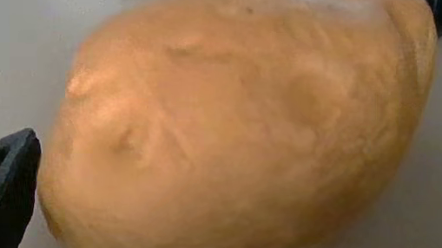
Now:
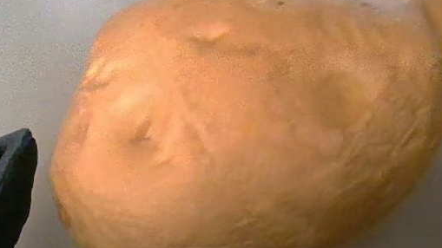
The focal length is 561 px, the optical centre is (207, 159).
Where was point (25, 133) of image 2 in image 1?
on the gripper
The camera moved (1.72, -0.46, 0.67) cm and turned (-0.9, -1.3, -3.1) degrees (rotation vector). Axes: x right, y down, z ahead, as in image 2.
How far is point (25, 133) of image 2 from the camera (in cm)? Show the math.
In image 1: it moves with the camera, so can't triangulate
Estimated depth ≈ 11.3 cm
